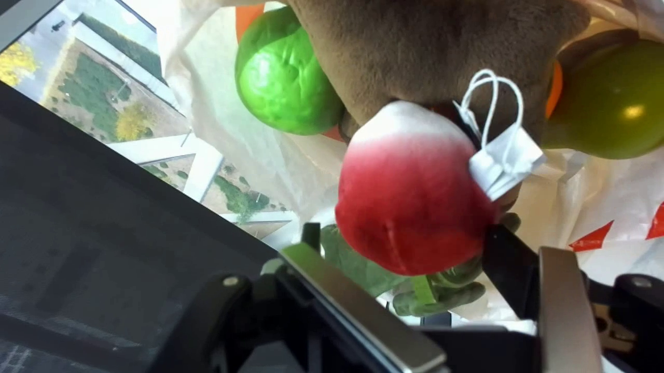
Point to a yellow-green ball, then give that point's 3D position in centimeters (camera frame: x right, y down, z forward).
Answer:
(612,103), at (14.6, -4.4, 20.0)

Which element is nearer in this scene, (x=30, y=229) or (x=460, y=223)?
(x=460, y=223)

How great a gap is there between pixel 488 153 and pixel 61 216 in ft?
2.732

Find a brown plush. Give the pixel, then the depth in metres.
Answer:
[441, 46], 0.152 metres

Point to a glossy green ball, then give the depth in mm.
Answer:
(288, 72), 196 mm

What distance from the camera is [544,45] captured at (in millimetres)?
147

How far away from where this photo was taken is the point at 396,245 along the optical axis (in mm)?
148

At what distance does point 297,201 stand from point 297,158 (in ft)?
0.105

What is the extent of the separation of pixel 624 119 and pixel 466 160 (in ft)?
0.385

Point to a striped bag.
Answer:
[627,192]

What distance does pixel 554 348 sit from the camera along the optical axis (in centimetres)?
7.7

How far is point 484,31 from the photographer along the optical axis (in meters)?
0.150

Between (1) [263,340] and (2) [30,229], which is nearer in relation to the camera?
(1) [263,340]

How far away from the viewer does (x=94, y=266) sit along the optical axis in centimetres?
76.1

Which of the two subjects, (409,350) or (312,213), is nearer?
(409,350)

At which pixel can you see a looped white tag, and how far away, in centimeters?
(506, 162), 13.5 centimeters

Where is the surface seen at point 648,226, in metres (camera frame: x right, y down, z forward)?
(0.204, 0.025, 0.247)

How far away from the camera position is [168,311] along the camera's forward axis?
0.849 meters

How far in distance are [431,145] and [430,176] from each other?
0.47 inches

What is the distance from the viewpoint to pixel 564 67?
0.230m

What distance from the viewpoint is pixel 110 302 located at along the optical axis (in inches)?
30.50

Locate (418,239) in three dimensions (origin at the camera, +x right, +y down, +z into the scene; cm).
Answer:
(3.3, 2.0, 14.7)
